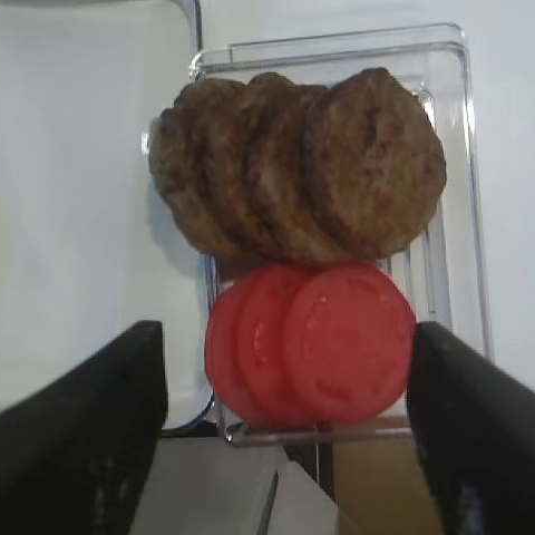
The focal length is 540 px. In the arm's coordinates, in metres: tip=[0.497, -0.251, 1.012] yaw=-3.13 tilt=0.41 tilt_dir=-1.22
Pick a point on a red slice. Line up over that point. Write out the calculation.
Red slice: at (280, 281)
Going straight down, the gripper lands at: (327, 302)
Gap right in the image ≈ -0.024 m
Gap up in the image ≈ 0.010 m
Image right, in the arm's axes = (cos(yaw), sin(yaw)) = (cos(-3.13), sin(-3.13)) = (-1.000, -0.012)
Image up, in the arm's axes = (-sin(yaw), cos(yaw)) = (0.012, -1.000)
Move = gap right * image right + gap up * image up = -0.024 * (-1.000, -0.012) + 0.010 * (0.012, -1.000) = (0.024, -0.010) m
New position = tip + move = (0.497, -0.251) + (0.024, -0.010) = (0.521, -0.261) m
Distance to move = sqrt(0.024^2 + (-0.010)^2) = 0.026 m
Lined up to begin with (within 0.02 m)? 0.026 >= 0.02, so no
